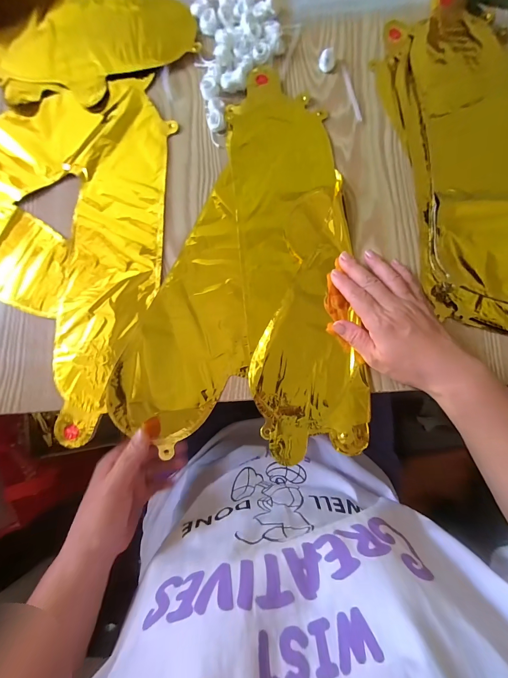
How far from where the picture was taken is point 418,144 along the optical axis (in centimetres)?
35.5

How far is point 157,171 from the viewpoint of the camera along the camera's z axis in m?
0.339

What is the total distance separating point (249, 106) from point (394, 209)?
0.218 metres

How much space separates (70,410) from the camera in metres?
0.291

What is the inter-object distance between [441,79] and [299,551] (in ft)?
1.775

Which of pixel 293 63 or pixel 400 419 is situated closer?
pixel 293 63

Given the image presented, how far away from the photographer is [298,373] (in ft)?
1.016

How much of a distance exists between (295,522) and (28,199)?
45.3cm

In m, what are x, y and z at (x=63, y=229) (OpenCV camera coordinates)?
(-0.216, -0.124, 0.324)

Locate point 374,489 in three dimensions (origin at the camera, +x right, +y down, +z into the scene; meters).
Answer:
(0.150, 0.188, 0.356)

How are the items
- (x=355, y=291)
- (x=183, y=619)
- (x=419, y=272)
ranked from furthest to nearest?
(x=419, y=272) > (x=355, y=291) > (x=183, y=619)

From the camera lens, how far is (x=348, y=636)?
167 mm

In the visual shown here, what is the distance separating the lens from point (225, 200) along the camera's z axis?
1.106ft

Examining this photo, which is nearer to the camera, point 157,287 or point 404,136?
point 157,287

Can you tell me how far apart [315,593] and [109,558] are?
195 millimetres

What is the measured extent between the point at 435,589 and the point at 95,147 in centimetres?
52.3

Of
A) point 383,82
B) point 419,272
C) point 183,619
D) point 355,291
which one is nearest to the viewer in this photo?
point 183,619

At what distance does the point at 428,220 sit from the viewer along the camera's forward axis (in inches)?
13.43

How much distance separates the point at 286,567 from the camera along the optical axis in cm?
19.8

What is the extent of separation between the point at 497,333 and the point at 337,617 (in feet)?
1.057

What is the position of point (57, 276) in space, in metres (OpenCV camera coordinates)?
(-0.219, -0.069, 0.318)

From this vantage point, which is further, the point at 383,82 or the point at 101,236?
the point at 383,82

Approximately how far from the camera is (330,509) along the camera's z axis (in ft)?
0.983
